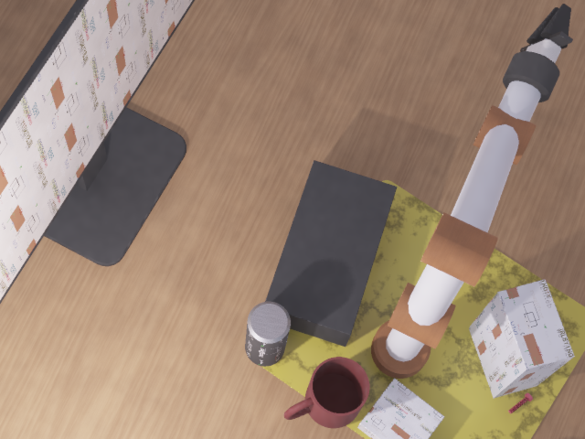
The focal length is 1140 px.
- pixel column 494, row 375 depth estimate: 148 cm.
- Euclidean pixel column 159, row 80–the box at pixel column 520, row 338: 64 cm.
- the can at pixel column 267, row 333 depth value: 138 cm.
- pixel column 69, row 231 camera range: 154 cm.
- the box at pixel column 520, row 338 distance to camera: 136 cm.
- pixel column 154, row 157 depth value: 159 cm.
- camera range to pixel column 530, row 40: 155 cm.
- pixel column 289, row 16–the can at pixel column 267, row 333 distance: 54 cm.
